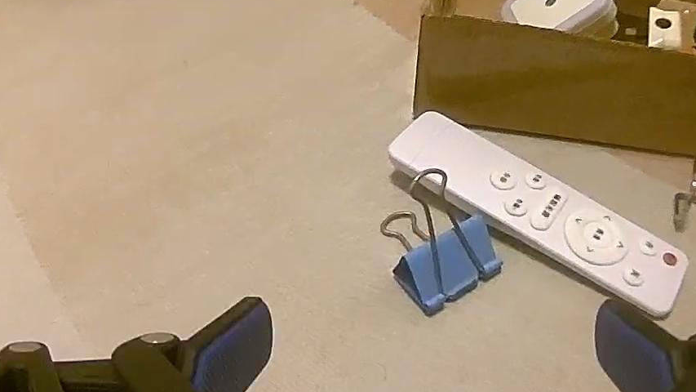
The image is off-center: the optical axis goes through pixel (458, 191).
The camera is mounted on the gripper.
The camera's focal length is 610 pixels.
Along the camera axes (x forward, y left, z up), how far is the white remote from the camera in each direction? Give signed values in inches.
[9.9, -3.4, -1.8]
I need the 3D location of the blue binder clip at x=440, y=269 in the camera's coordinate frame (x forward, y left, z up). What is it in inches?
[9.4, -0.1, -1.7]
